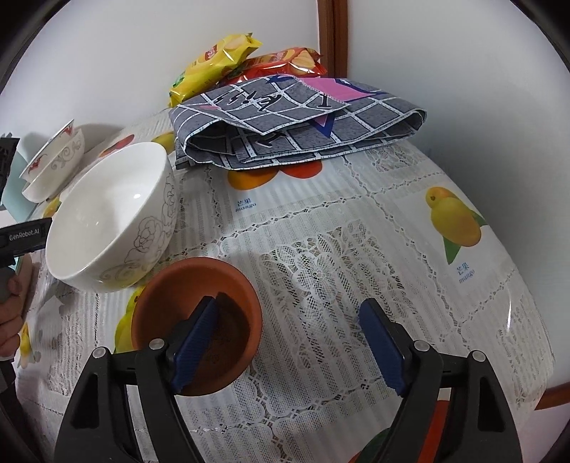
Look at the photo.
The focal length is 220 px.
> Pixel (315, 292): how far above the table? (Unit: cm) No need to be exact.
Its height is 0 cm.
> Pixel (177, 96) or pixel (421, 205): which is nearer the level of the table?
It's pixel (421, 205).
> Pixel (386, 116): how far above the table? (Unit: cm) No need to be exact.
Its height is 3 cm.
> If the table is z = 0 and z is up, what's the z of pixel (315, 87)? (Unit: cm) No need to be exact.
Its height is 4 cm.
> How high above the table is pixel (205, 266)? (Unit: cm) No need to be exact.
Its height is 3 cm.
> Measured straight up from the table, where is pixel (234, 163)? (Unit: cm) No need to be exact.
Its height is 2 cm.
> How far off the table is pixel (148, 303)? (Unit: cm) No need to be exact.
Its height is 3 cm.
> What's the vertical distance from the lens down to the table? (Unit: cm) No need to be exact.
The camera is at 12 cm.
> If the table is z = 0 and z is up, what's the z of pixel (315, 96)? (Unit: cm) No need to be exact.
Its height is 3 cm.
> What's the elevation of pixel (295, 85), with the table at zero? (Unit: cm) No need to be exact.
Its height is 4 cm.
